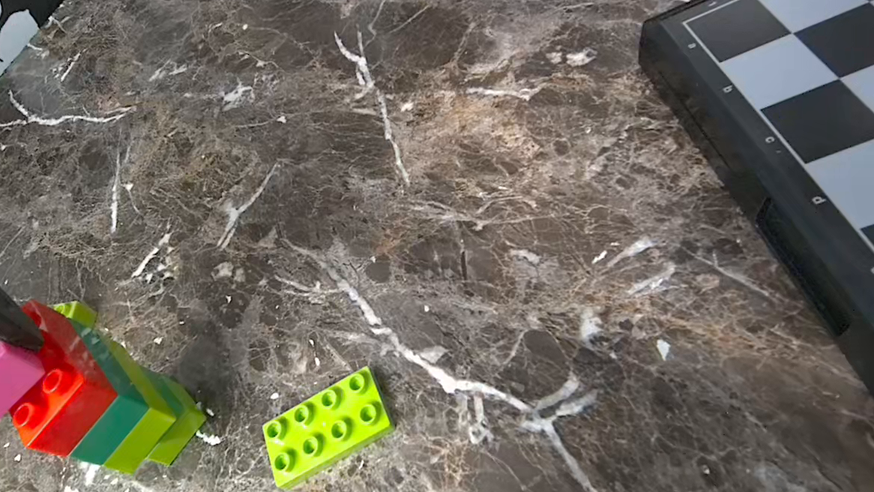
the loose lime lego plate maximum length (cm)	6.3
the loose lime lego plate width (cm)	3.3
the loose lime lego plate seen at column 329, row 427 ↔ the red building block seen at column 88, row 409 distance (cm)	10.8
depth order the red building block vs the loose lime lego plate - farther	loose lime lego plate
